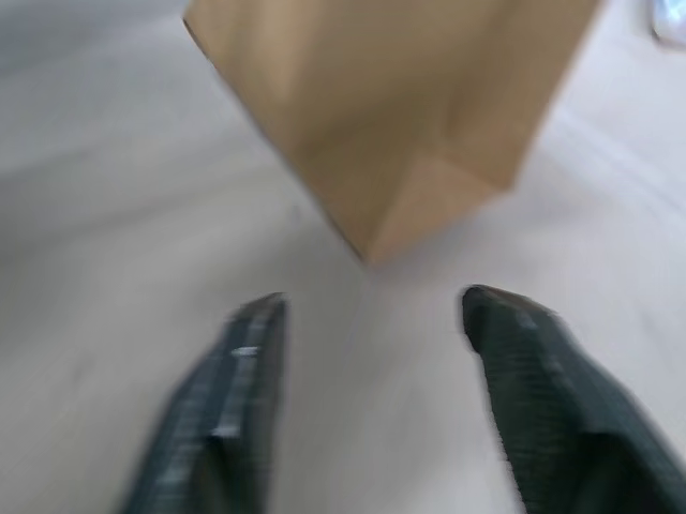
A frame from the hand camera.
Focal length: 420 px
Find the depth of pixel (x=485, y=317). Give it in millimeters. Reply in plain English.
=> The camera is separated from pixel (x=485, y=317) by 92 mm.
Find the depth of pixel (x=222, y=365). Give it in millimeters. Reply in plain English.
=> The camera is separated from pixel (x=222, y=365) by 68 mm.
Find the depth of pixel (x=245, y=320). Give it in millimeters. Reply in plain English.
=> The camera is separated from pixel (x=245, y=320) by 80 mm.
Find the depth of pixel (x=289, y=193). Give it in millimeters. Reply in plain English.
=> The camera is separated from pixel (x=289, y=193) by 223 mm.
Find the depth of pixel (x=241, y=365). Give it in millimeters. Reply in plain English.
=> The camera is separated from pixel (x=241, y=365) by 68 mm.
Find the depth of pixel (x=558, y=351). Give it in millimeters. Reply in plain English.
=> The camera is separated from pixel (x=558, y=351) by 69 mm.
